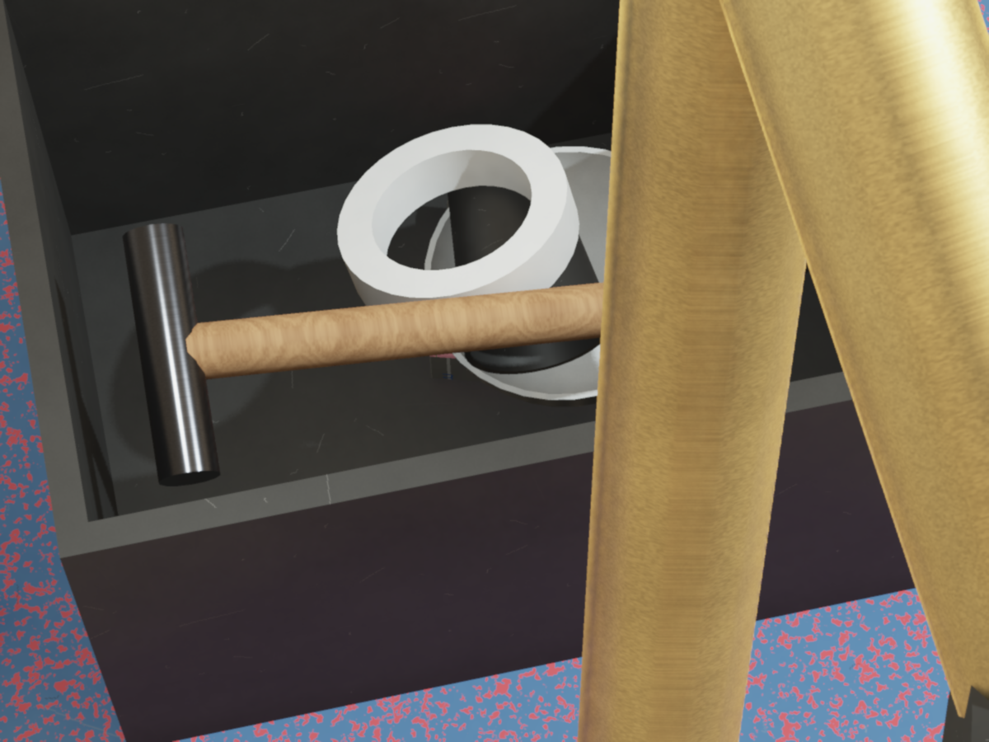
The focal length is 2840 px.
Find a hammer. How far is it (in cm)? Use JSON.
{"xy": [304, 340], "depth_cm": 122.5}
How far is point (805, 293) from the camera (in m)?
1.45
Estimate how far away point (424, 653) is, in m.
1.32
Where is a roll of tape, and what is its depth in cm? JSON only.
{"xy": [448, 172], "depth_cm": 133.2}
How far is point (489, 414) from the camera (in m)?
1.42
